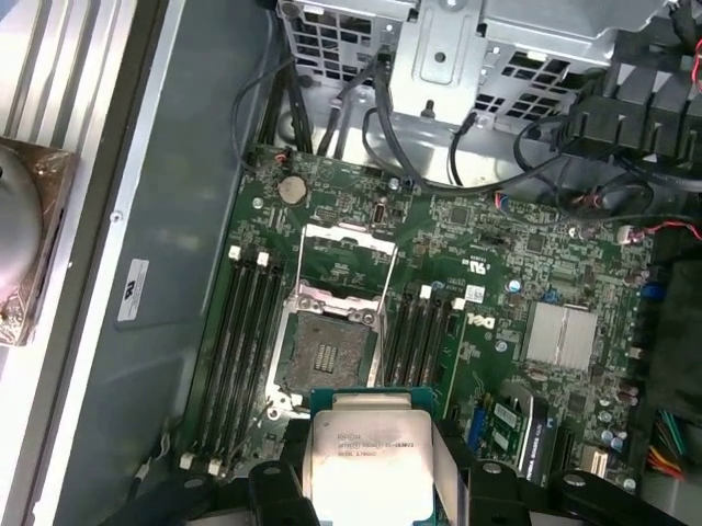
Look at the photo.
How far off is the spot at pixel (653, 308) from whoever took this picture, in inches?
About 12.0 inches.
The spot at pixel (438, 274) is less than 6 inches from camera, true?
No.
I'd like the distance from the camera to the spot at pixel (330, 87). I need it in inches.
About 13.4 inches.
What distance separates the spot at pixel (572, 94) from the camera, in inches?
About 10.9 inches.
